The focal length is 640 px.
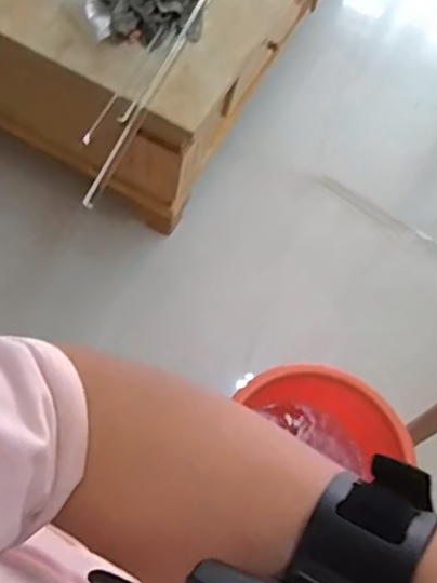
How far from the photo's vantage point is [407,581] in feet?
0.693

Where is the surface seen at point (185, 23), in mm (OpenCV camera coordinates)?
(-64, -502, 1196)

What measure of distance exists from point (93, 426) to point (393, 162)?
1.674 m

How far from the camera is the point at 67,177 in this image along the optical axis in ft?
5.165

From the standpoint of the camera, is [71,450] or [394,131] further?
[394,131]

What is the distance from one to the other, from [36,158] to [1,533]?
1.464 metres

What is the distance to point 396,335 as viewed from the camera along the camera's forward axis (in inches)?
70.83

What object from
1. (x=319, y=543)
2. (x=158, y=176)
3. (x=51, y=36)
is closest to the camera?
(x=319, y=543)

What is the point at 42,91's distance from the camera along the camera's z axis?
58.12 inches

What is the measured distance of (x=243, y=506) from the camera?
0.244 m

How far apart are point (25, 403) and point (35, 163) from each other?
4.713 feet

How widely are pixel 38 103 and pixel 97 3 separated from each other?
1.309ft

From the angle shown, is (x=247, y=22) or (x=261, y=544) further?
(x=247, y=22)

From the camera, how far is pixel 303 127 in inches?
74.21

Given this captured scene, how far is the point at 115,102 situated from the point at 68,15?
20.8cm

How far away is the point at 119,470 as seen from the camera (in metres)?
0.256

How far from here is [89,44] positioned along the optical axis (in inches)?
46.34

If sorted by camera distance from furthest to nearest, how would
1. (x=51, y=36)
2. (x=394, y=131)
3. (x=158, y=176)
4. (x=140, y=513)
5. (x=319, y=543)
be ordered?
(x=394, y=131), (x=158, y=176), (x=51, y=36), (x=140, y=513), (x=319, y=543)

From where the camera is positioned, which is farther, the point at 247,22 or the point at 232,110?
the point at 232,110

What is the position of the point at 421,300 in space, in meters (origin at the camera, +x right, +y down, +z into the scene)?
(0.534, 0.024, 1.764)

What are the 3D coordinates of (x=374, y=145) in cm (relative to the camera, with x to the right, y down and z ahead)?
(42.1, -40.0, 179.8)

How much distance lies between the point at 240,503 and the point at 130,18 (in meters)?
1.098

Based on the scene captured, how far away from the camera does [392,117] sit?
1.779m
